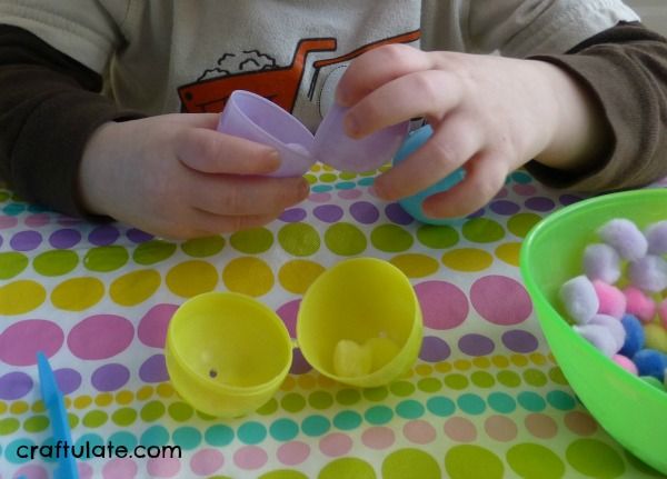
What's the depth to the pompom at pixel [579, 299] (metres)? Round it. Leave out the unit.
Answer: 0.33
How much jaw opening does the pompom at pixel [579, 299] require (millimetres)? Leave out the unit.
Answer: 14
